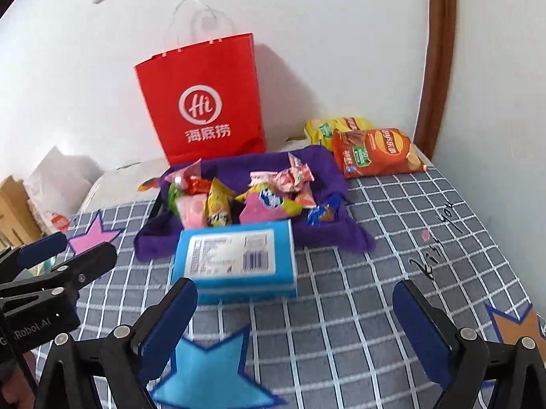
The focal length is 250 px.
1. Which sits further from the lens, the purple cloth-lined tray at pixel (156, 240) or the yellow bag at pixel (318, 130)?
The yellow bag is the farther one.
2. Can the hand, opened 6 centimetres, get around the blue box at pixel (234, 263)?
no
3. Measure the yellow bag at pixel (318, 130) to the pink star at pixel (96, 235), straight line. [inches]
roughly 21.3 inches
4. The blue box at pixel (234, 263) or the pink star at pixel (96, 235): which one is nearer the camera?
The blue box is the nearer one.
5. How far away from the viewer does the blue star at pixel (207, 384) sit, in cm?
I'd say 22.0 centimetres.
